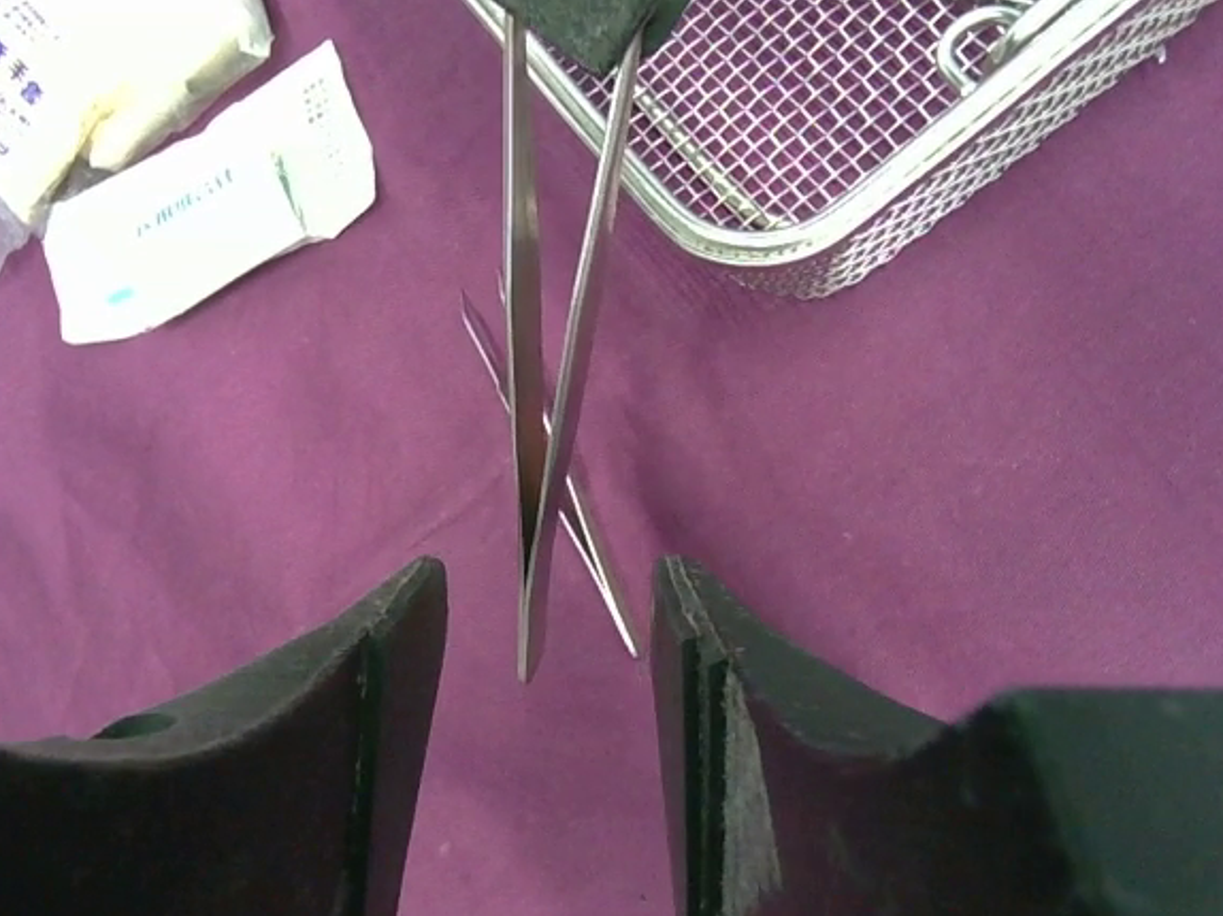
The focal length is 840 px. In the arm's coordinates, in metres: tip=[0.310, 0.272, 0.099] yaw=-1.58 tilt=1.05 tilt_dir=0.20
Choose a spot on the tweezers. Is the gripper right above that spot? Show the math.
Tweezers: pixel (578, 522)
Going straight down, the gripper lands at: (652, 575)
Offset right in the picture: about -0.020 m
Offset up in the picture: about 0.015 m
Picture right, in the arm's axes = (cos(yaw), sin(yaw)) = (cos(-1.58), sin(-1.58)) = (-0.009, -1.000)
Picture up, in the arm's axes = (-sin(yaw), cos(yaw)) = (1.000, -0.009)
Move = offset right * picture right + offset up * picture up = -0.020 * (-0.009, -1.000) + 0.015 * (1.000, -0.009) = (0.015, 0.020) m
New position = tip + move = (0.310, 0.272) + (0.015, 0.020) = (0.325, 0.292) m
Length of the move = sqrt(0.015^2 + 0.020^2) = 0.025 m
Lined up (within 0.02 m)? 0.025 >= 0.02, so no
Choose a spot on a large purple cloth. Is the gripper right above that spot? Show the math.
Large purple cloth: pixel (981, 473)
Going straight down, the gripper lands at: (652, 575)
Offset right in the picture: about 0.082 m
Offset up in the picture: about 0.025 m
Picture right, in the arm's axes = (cos(yaw), sin(yaw)) = (cos(-1.58), sin(-1.58)) = (-0.009, -1.000)
Picture up, in the arm's axes = (-sin(yaw), cos(yaw)) = (1.000, -0.009)
Move = offset right * picture right + offset up * picture up = 0.082 * (-0.009, -1.000) + 0.025 * (1.000, -0.009) = (0.024, -0.082) m
New position = tip + move = (0.310, 0.272) + (0.024, -0.082) = (0.334, 0.190) m
Length of the move = sqrt(0.024^2 + (-0.082)^2) = 0.085 m
Lined up (within 0.02 m)? 0.085 >= 0.02, so no
